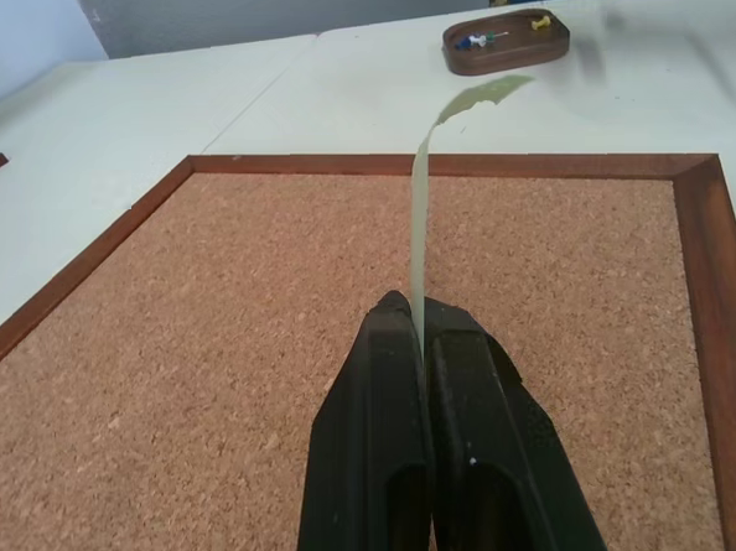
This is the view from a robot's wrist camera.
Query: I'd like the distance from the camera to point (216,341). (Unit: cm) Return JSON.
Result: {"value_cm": 18.9}
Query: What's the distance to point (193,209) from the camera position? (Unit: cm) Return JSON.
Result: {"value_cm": 27.0}
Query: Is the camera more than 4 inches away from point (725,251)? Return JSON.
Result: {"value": true}
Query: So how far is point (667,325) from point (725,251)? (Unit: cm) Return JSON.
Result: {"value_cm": 4.2}
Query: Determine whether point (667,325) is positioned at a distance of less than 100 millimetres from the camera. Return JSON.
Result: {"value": false}
